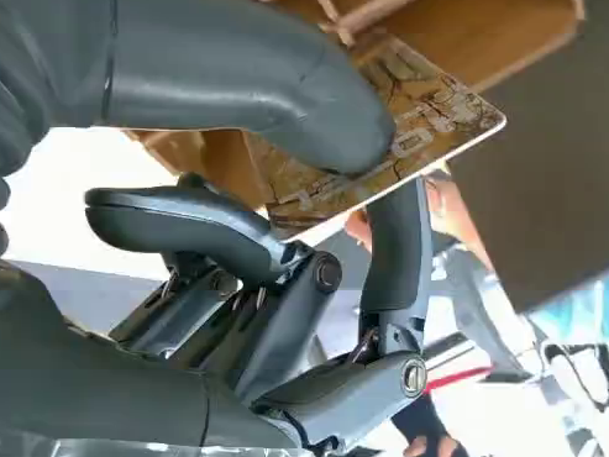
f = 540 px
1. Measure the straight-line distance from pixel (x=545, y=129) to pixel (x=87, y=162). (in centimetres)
32.4
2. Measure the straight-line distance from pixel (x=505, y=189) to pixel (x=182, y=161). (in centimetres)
18.4
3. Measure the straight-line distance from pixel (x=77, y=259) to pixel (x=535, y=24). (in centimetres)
45.4
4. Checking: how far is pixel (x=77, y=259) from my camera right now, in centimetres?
53.6
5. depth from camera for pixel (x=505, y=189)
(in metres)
0.312
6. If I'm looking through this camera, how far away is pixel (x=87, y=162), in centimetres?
42.1
